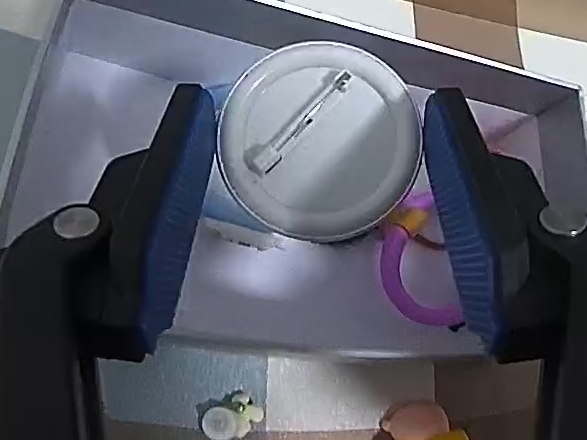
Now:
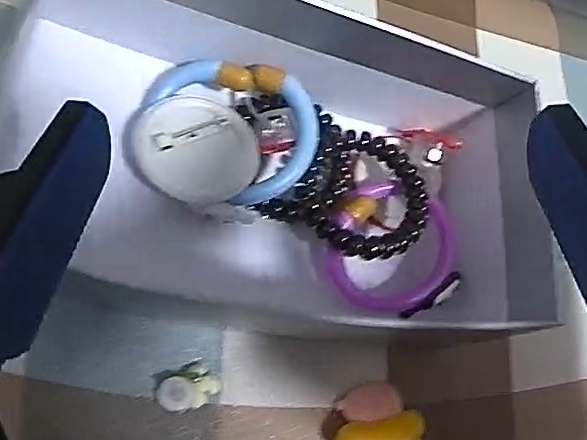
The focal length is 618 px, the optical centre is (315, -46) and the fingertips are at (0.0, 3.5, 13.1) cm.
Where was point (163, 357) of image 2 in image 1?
[207, 387]
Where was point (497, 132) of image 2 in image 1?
[541, 139]
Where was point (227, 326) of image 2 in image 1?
[270, 353]
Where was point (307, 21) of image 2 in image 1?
[339, 41]
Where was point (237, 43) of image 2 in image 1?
[267, 66]
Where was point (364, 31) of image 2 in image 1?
[398, 48]
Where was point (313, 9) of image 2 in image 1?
[344, 30]
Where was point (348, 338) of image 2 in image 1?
[392, 358]
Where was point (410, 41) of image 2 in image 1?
[446, 55]
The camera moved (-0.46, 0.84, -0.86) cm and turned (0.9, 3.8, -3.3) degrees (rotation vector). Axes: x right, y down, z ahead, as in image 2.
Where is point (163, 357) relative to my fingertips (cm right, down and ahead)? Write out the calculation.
Same point in image 1: (207, 387)
Lens distortion: too large to triangulate
Depth ≈ 16.0 cm
Right of the camera ≈ -4.7 cm
Down from the camera ≈ 12.6 cm
From the fingertips = (right, down, depth) - fingertips = (-4.7, 12.6, 16.0) - (0.0, 3.5, 13.1) = (-4.7, 9.1, 2.9) cm
Between the fingers? no
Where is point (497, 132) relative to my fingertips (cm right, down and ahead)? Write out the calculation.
Same point in image 1: (541, 139)
Lens distortion: too large to triangulate
Depth ≈ 22.8 cm
Right of the camera ≈ 7.2 cm
Down from the camera ≈ 7.0 cm
From the fingertips = (right, down, depth) - fingertips = (7.2, 7.0, 22.8) - (0.0, 3.5, 13.1) = (7.2, 3.5, 9.7) cm
Between the fingers? no
